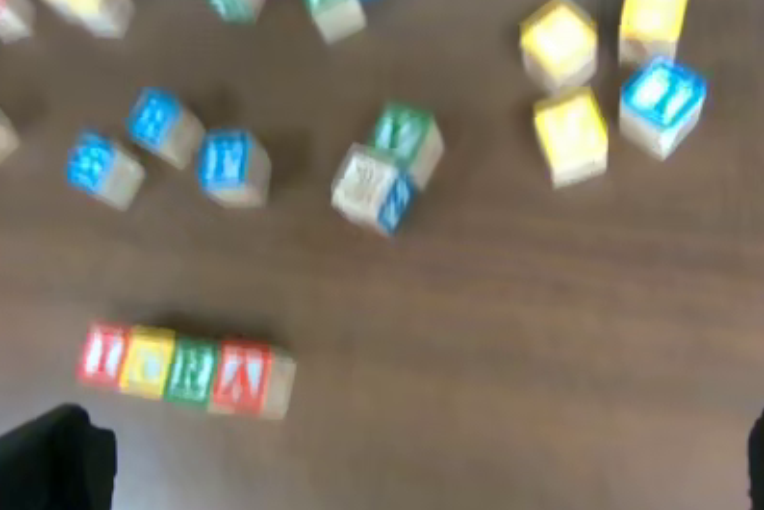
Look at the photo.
Q1. What width must the gripper clear to close on the cube at x=570, y=127, in inches? Digits only.
A1. 1.3

Q2. How far is the cube at x=570, y=127 from where the picture was taken, in inches? Digits only.
A2. 12.7

Q3. Next: overall length of the cube at x=570, y=127. [inches] Digits only.
A3. 1.9

